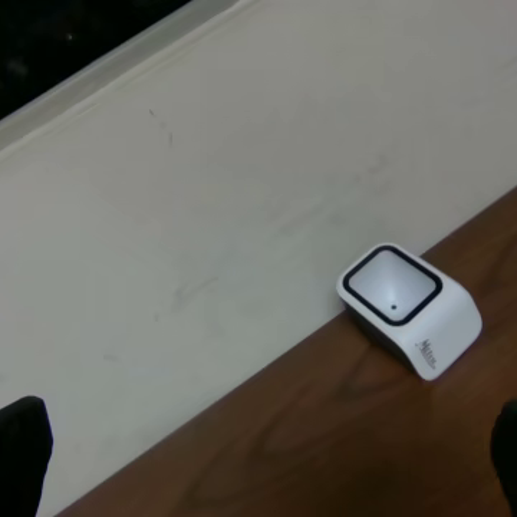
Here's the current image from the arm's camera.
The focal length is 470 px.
the white barcode scanner @ (412, 308) distance from fingertips (cm): 38
